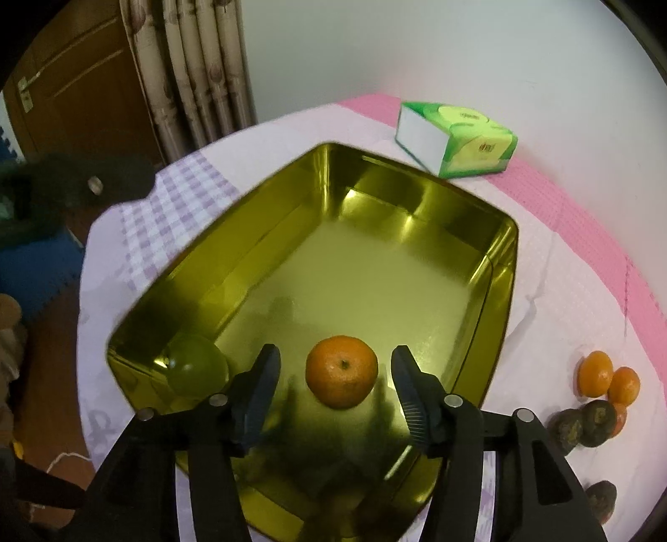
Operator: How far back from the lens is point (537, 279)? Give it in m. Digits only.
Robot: 0.181
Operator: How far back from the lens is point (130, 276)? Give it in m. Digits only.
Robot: 0.181
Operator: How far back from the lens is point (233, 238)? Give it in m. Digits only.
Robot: 0.169
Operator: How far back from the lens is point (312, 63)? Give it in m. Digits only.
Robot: 0.532
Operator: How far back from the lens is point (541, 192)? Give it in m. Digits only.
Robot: 0.265
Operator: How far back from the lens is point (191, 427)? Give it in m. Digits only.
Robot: 0.062
